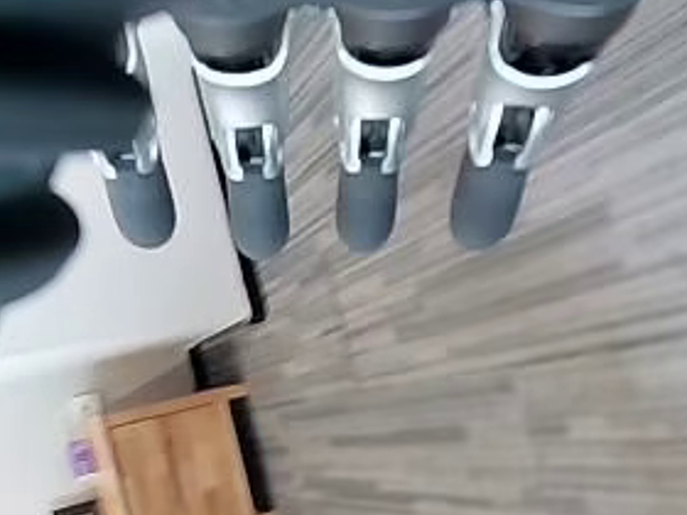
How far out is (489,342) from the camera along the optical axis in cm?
114.2

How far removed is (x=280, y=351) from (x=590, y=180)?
97.7cm

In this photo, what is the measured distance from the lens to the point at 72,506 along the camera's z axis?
6.703 ft

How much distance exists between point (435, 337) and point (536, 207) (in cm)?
30.5

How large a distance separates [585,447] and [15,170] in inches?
40.54

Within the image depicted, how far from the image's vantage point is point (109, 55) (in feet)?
0.253

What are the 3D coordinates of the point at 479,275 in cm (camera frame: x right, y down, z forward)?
(19.3, 3.1, 114.8)

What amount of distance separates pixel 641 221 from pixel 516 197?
2.566 ft

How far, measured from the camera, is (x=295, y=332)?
1.703 meters

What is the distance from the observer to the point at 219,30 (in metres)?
0.136

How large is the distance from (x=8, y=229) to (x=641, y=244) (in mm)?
906

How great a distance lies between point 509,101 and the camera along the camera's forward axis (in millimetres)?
147

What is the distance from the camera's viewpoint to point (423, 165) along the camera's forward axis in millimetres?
1230

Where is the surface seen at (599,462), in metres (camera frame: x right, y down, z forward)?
(0.322, 0.260, 0.992)

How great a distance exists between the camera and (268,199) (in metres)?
0.185

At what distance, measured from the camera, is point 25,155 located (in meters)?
0.071

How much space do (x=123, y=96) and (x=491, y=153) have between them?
0.325 ft

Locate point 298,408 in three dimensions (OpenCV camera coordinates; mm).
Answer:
(-101, 347, 1746)
